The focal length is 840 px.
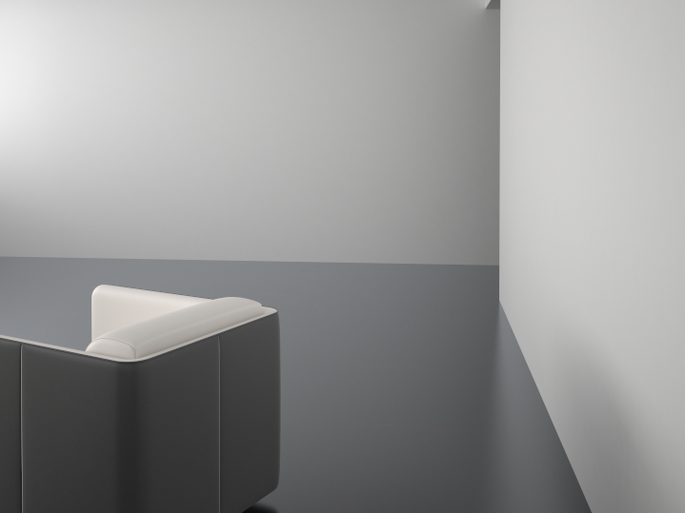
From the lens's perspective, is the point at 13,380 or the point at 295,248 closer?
the point at 13,380

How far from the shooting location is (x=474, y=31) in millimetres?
7204

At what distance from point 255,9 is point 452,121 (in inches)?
80.0

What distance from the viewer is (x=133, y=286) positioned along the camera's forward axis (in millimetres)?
6620

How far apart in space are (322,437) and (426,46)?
4.55 m

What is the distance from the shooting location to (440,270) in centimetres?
727

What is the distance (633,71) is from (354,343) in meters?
3.04

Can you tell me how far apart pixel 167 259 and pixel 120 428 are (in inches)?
218

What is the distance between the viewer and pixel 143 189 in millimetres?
7710

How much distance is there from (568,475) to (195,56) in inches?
212

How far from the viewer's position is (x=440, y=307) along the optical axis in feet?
19.4

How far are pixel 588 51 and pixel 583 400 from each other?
122 centimetres

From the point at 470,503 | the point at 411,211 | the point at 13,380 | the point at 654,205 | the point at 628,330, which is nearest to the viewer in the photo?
the point at 654,205

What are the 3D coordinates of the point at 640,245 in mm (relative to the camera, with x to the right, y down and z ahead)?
(783, -32, 2232)

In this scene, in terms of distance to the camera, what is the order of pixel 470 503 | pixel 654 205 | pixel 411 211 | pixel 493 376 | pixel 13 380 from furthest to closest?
pixel 411 211
pixel 493 376
pixel 470 503
pixel 13 380
pixel 654 205

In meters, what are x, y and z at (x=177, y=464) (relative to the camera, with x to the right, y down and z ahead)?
(-0.48, 0.59, 2.53)

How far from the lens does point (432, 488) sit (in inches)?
124

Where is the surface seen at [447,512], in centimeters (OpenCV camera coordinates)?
(35, 85, 298)

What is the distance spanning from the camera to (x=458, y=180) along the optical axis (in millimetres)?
7437

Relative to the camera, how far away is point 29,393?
2.55 metres

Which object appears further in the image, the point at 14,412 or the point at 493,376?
the point at 493,376

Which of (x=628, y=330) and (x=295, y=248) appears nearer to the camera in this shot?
(x=628, y=330)

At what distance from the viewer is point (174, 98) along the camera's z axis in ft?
24.7
